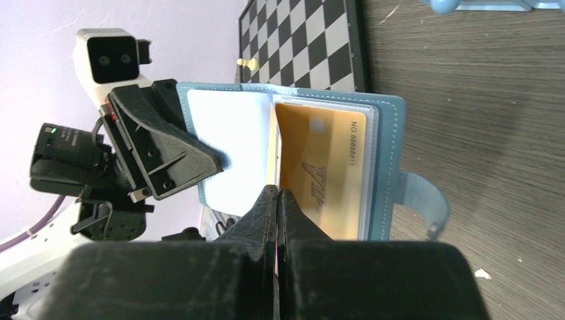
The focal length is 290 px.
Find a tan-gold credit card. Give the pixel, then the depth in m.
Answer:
(323, 167), 0.158 m

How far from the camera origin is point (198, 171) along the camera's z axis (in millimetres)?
214

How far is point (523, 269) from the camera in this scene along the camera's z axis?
18.1 centimetres

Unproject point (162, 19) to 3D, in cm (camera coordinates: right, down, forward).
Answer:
(-26.3, -30.6, 61.9)

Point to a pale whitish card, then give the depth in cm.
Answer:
(229, 140), 19.3 cm

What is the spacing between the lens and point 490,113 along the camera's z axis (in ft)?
0.660

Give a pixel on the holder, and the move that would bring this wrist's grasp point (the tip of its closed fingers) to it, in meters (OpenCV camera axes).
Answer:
(386, 153), offset (0.054, -0.020, -0.007)

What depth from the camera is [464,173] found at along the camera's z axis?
0.702 ft

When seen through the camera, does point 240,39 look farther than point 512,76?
Yes

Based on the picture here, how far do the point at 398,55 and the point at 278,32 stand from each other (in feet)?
0.737

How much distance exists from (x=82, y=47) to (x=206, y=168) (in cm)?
15.2

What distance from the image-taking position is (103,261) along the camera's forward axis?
3.2 centimetres

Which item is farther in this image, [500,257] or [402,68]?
[402,68]

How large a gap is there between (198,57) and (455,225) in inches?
25.08

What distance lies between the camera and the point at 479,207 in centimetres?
20.4

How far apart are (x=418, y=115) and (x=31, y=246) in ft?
1.440

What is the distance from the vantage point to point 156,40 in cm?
62.6

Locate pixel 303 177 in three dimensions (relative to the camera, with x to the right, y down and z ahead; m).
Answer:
(0.011, 0.009, 0.164)

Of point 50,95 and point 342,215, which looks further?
point 50,95

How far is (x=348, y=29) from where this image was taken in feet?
0.994
